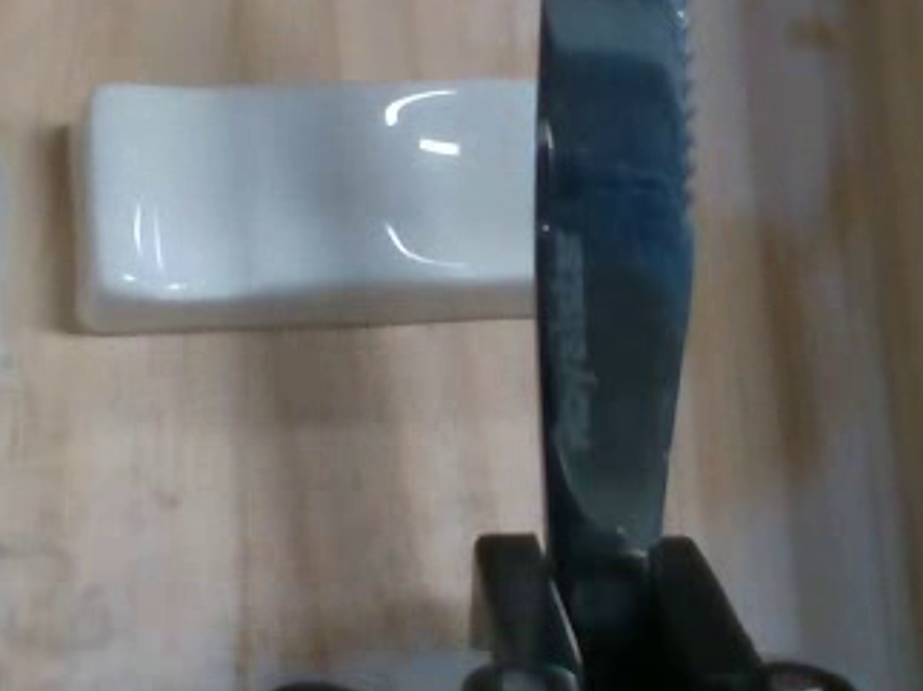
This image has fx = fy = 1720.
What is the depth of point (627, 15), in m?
0.169
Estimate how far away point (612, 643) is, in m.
0.170
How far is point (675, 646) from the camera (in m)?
0.154
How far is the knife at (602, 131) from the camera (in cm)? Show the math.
True size ≈ 1.4 cm
Edge pixels: (538, 131), (687, 131)
Size in pixels = 687 − 538 = 149 px
Distance from the camera = focal length × true size / size in pixels = 1720 × 1.4 / 149 = 16.2 cm
